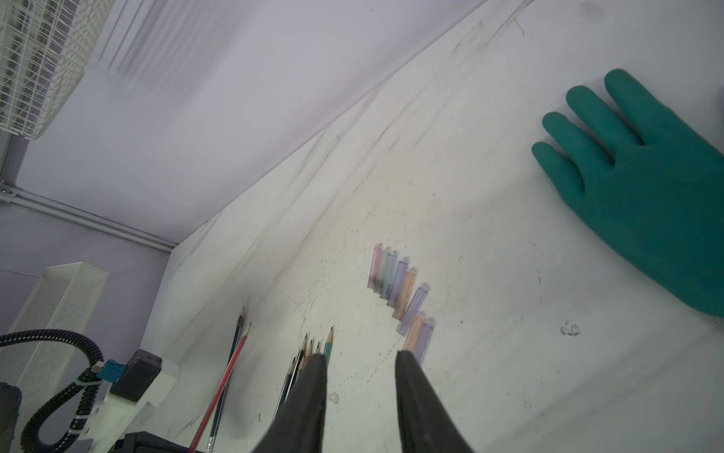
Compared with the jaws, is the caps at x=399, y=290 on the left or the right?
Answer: right
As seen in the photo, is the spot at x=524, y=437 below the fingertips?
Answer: yes
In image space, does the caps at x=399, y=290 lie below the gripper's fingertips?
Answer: no
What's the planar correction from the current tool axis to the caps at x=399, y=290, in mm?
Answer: right by 42 and down by 91
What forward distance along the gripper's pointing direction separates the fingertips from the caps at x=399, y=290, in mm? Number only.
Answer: 146
